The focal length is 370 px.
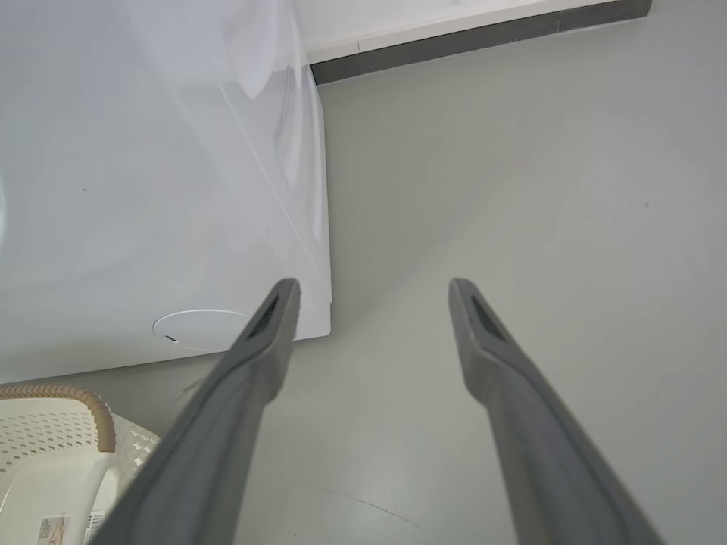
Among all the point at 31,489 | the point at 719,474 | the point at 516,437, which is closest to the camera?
the point at 516,437

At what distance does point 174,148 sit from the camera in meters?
0.207

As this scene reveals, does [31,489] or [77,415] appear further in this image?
[31,489]

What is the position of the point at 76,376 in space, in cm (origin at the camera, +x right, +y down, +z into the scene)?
(-38.1, 13.8, 49.2)

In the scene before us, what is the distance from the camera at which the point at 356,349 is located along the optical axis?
46.3 cm

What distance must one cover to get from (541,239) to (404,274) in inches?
7.38

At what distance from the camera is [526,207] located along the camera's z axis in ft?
1.735

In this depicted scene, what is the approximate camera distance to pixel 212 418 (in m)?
0.069

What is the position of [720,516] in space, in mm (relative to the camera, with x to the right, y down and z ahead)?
(312, 214, 308)

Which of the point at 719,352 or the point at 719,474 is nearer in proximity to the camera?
the point at 719,474

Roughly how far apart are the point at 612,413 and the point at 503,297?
165 mm

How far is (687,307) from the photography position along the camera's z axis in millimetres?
410

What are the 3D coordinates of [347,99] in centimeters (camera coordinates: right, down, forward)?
(-3.2, -35.2, 75.5)

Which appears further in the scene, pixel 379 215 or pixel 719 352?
pixel 379 215

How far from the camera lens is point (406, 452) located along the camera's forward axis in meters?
0.391

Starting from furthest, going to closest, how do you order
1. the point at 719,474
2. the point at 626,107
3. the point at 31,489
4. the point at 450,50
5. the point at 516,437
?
the point at 450,50, the point at 626,107, the point at 31,489, the point at 719,474, the point at 516,437

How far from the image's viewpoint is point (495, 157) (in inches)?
23.29

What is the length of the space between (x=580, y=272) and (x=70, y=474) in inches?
26.05

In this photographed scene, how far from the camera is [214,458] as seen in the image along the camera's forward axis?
0.064 meters

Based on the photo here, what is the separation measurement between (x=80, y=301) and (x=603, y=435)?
19.84 inches

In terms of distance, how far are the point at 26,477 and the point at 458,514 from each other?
50.7 centimetres

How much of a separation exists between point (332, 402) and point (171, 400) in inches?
8.02

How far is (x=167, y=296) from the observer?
0.335 meters
